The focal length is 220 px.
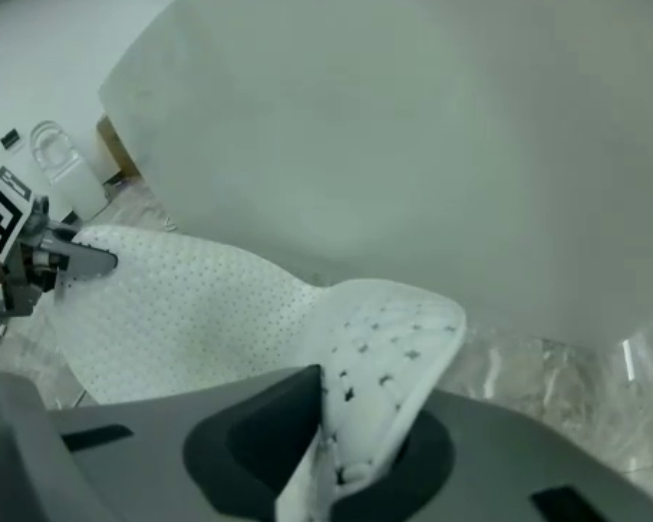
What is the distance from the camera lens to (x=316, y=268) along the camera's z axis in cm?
53.4

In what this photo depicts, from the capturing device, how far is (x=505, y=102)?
0.154 m

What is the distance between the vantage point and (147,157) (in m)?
0.519

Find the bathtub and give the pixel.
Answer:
(470, 108)

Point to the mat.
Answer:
(181,307)

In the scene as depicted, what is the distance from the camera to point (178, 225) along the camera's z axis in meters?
0.769

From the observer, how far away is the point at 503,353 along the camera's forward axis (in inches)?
14.65

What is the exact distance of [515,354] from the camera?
0.361m

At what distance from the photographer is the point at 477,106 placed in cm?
17.3
